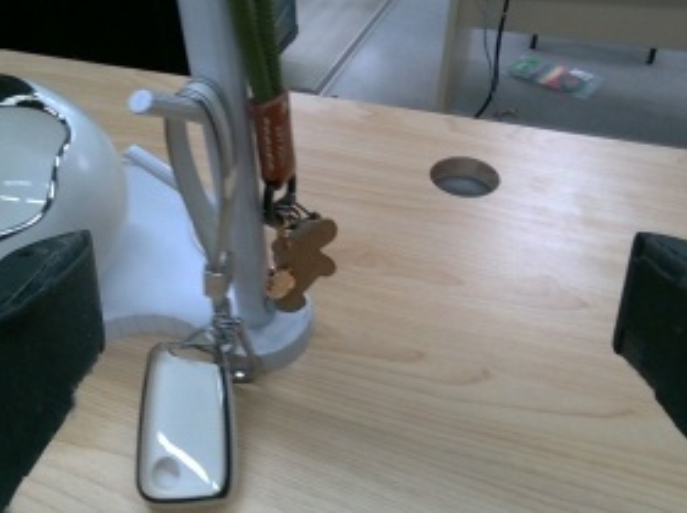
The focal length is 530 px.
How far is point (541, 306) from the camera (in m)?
0.294
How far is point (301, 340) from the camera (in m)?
0.272
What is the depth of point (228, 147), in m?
0.194
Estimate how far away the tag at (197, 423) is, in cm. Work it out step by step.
True size ≈ 4.1 cm
Opposite edges: (140, 423), (231, 423)
Size in pixels = 231 − 140 = 91 px
Distance from the camera = focal length × true size / size in pixels = 530 × 4.1 / 91 = 23.9 cm
